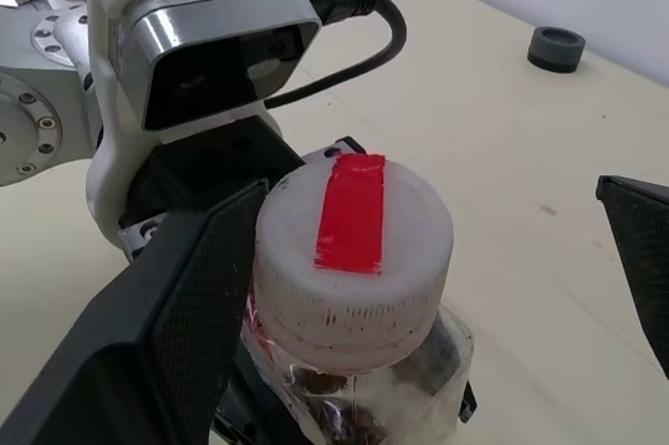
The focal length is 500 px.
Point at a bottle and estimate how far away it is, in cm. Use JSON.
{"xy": [357, 346], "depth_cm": 9.1}
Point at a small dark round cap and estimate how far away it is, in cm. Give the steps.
Pixel: (556, 47)
Endpoints: (532, 41), (580, 57)
Apparent span = sqrt((580 - 532)^2 + (57 - 41)^2) = 51 px
Physical span ≈ 6.1 cm
Depth = focal length * physical span / apparent span = 500 * 6.1 / 51 = 59.8 cm
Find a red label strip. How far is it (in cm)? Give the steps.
Pixel: (351, 221)
Endpoints: (322, 210), (383, 215)
Apparent span = sqrt((383 - 322)^2 + (215 - 210)^2) = 61 px
Physical span ≈ 1.2 cm
Depth = focal length * physical span / apparent span = 500 * 1.2 / 61 = 9.8 cm
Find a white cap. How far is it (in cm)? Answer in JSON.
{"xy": [346, 322], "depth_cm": 8.8}
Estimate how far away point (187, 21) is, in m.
0.103
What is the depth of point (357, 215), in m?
0.098
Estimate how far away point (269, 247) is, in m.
0.093
